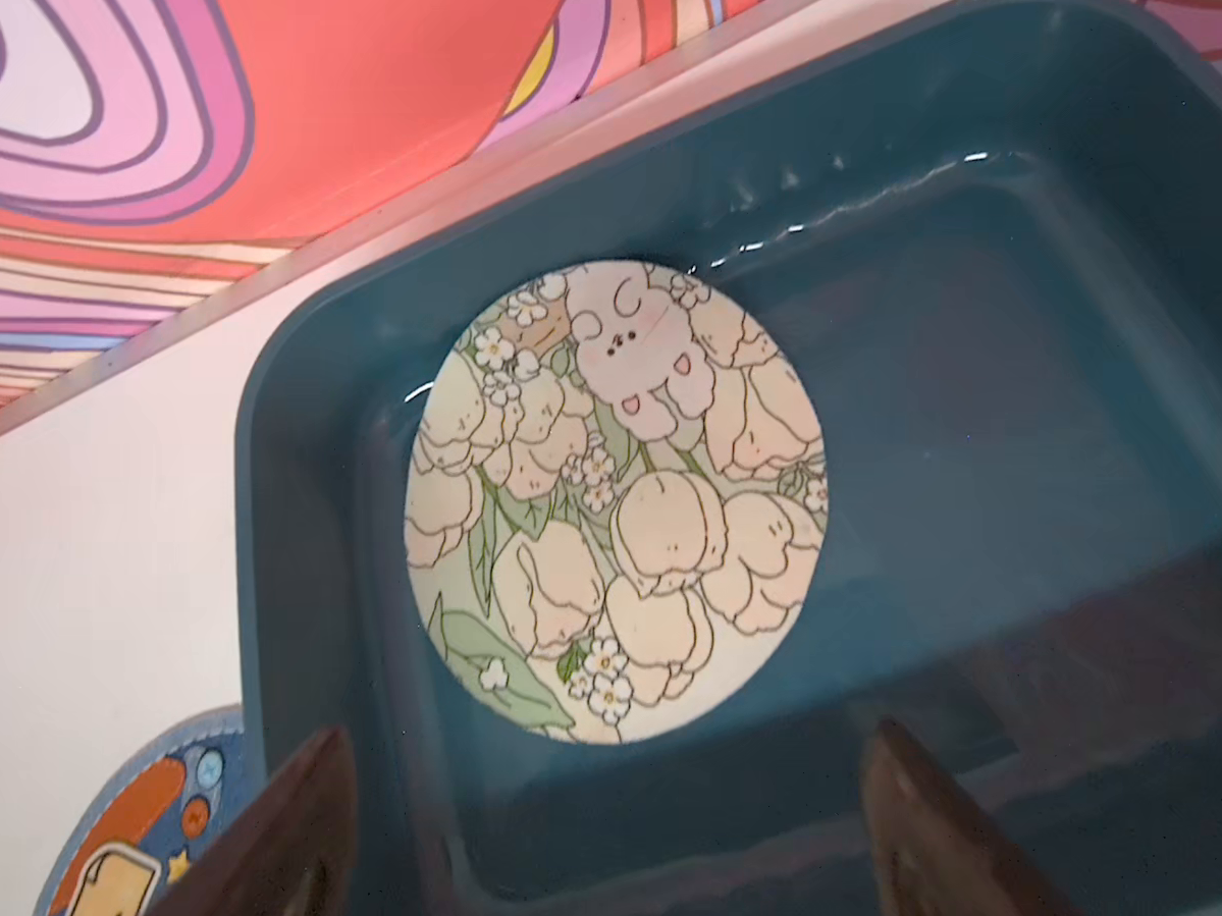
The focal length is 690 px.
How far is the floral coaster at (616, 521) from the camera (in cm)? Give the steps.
Physical size ≈ 17.6 cm
Edges: (414, 444), (814, 564)
Size in pixels = sqrt((814 - 414)^2 + (564 - 444)^2) = 418 px
Distance from the camera = focal length * physical size / size in pixels = 690 * 17.6 / 418 = 29.1 cm
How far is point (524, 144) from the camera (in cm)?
39.5
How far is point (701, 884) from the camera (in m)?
0.230
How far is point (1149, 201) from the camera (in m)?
0.245
